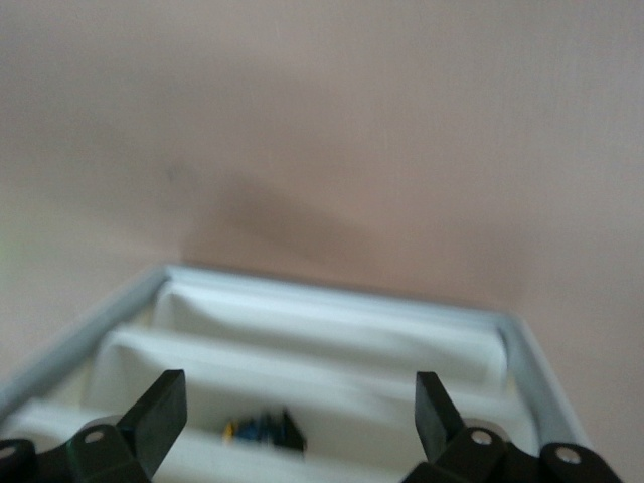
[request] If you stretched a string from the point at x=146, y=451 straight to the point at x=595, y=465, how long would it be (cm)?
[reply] The actual distance between the point at x=146, y=451 and the point at x=595, y=465 is close to 12.2 cm.
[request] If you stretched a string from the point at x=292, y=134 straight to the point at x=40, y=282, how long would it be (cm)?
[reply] The actual distance between the point at x=292, y=134 and the point at x=40, y=282 is close to 29.0 cm.
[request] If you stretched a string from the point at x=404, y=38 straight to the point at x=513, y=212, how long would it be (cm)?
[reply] The actual distance between the point at x=404, y=38 and the point at x=513, y=212 is close to 13.0 cm.
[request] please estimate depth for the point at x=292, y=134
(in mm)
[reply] The distance between the lens and the point at x=292, y=134 is 264 mm.
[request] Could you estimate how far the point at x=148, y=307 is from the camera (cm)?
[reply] The point at x=148, y=307 appears at a camera distance of 28.6 cm.
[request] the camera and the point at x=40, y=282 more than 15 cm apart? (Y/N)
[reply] Y
